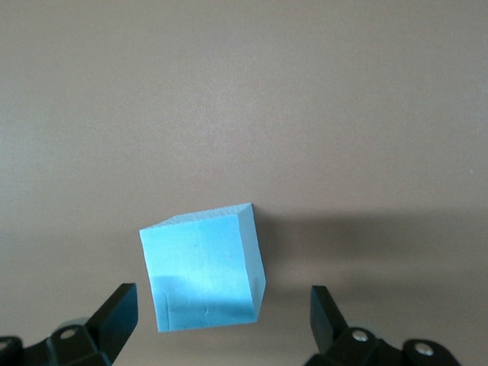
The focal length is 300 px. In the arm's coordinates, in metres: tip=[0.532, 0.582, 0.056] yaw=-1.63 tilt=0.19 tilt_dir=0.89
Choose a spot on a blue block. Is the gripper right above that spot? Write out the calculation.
Blue block: at (202, 268)
Going straight down, the gripper lands at: (226, 291)
Offset right in the image ≈ -0.010 m
Offset up in the image ≈ 0.017 m
Image right, in the arm's axes = (cos(yaw), sin(yaw)) = (cos(-1.63), sin(-1.63)) = (-0.059, -0.998)
Image up, in the arm's axes = (-sin(yaw), cos(yaw)) = (0.998, -0.059)
Move = offset right · image right + offset up · image up = -0.010 · (-0.059, -0.998) + 0.017 · (0.998, -0.059) = (0.018, 0.009) m
New position = tip + move = (0.532, 0.582) + (0.018, 0.009) = (0.550, 0.591) m
Length of the move = √(0.018² + 0.009²) = 0.02012 m
Lined up (within 0.02 m)? 0.02012 ≥ 0.02, so no
